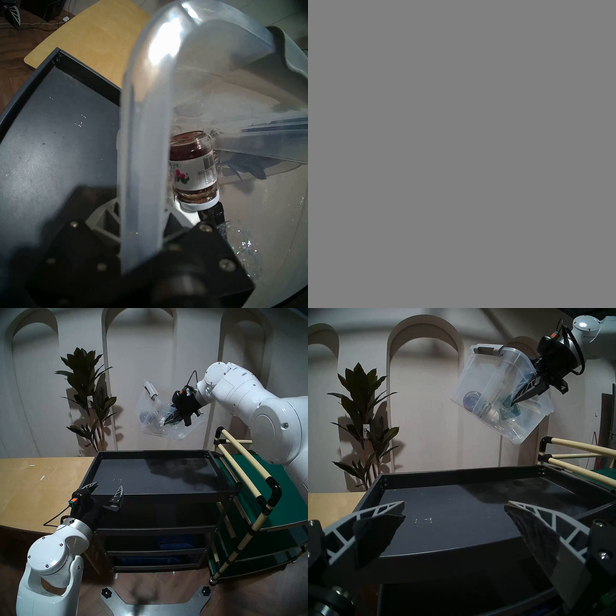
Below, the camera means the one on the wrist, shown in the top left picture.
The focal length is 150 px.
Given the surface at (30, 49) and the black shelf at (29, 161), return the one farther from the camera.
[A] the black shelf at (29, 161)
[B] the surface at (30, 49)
B

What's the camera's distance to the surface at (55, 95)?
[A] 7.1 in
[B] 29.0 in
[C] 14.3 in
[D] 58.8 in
C

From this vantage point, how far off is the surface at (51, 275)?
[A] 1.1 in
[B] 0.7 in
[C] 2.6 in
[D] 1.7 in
D

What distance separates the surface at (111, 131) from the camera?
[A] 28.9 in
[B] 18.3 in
B

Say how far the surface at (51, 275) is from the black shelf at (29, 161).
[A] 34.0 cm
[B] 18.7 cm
A

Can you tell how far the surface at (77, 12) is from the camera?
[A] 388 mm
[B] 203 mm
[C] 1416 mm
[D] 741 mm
C

